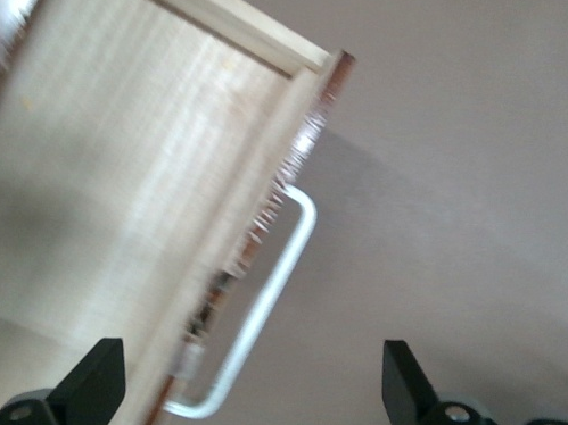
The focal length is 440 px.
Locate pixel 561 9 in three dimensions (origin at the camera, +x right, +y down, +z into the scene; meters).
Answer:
(0.290, -0.212, 0.451)

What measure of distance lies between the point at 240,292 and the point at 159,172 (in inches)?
7.45

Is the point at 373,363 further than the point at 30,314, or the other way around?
the point at 373,363

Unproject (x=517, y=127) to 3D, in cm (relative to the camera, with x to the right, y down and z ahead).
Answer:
(24.5, -8.9, 45.8)

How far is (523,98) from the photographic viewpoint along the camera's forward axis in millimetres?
456

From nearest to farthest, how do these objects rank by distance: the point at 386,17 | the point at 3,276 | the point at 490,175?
the point at 3,276 < the point at 386,17 < the point at 490,175

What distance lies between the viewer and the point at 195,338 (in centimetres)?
25.0

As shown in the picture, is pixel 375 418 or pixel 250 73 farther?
pixel 375 418

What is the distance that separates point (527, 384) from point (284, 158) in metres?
0.422

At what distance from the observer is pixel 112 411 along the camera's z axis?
14.3cm

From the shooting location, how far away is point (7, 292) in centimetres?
27.4

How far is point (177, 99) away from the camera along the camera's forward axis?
279 mm

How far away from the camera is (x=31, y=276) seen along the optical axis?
0.905 feet

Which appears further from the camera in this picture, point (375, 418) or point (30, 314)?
point (375, 418)

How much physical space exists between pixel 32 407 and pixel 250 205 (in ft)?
0.552

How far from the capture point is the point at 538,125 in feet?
1.513

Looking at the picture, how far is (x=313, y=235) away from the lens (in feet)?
1.449

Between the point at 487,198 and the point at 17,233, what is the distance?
1.392 feet

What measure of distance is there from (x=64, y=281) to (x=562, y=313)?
0.495 metres

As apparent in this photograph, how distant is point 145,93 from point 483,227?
364mm

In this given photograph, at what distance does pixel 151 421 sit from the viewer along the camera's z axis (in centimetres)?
24.0

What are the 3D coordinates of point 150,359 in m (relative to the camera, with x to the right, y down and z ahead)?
(-0.082, 0.090, 0.272)

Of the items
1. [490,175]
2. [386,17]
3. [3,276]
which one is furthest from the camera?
[490,175]
